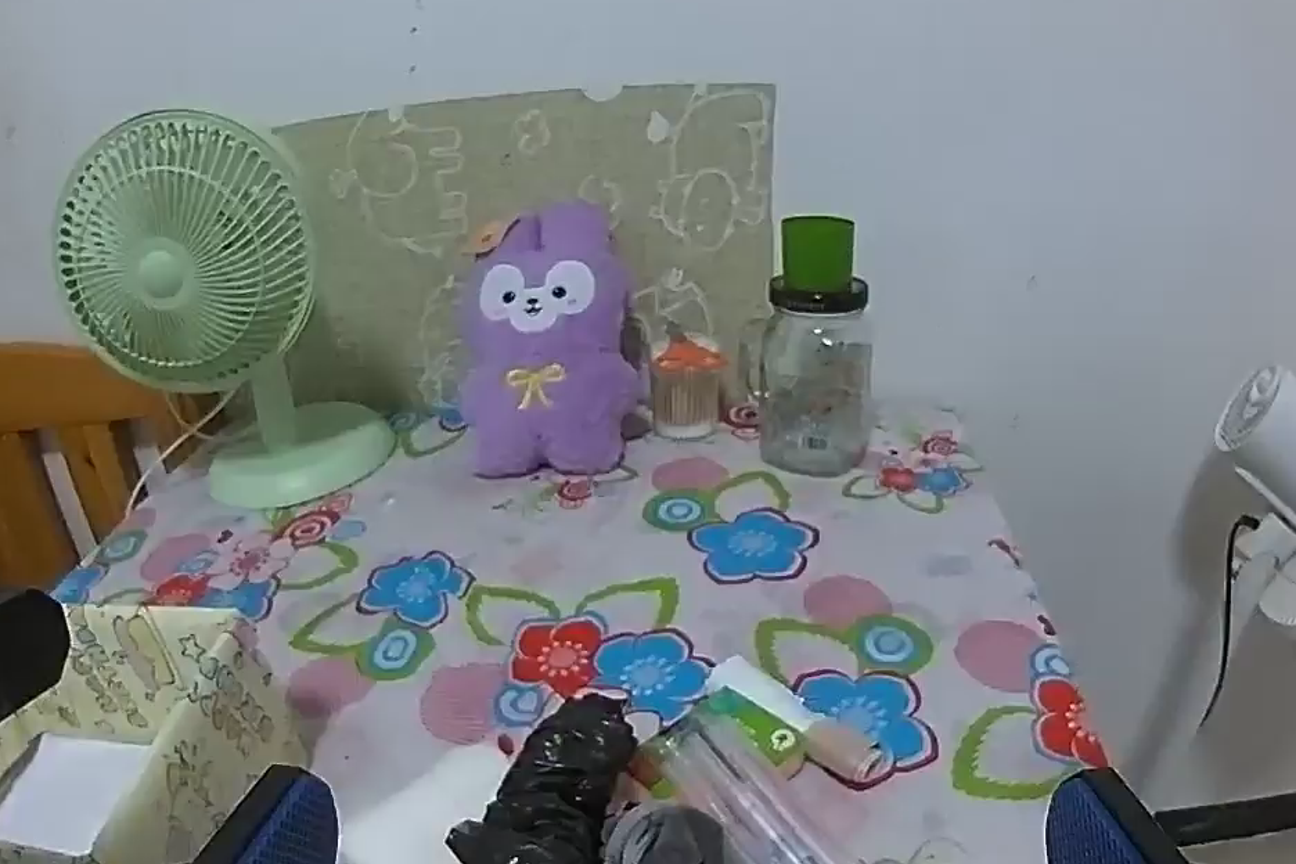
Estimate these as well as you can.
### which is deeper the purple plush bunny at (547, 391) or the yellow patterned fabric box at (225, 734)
The purple plush bunny.

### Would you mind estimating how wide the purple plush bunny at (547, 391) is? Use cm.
12.1 cm.

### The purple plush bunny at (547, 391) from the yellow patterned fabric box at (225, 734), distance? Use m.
0.374 m.

